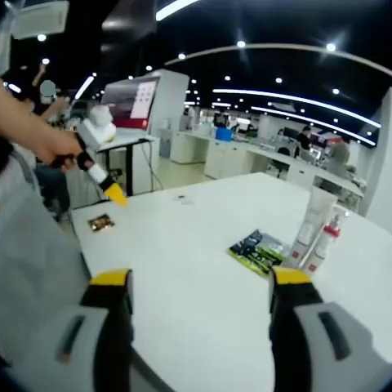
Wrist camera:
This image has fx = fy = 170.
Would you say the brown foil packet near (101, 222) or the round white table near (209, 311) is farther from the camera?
The brown foil packet.
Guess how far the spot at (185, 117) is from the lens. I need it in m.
3.844 m.
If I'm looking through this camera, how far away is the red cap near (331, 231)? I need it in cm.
24.3 cm.
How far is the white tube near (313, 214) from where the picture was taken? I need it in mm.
268 mm.
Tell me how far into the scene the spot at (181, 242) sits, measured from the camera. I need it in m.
0.374 m.
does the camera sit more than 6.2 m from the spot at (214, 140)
No.
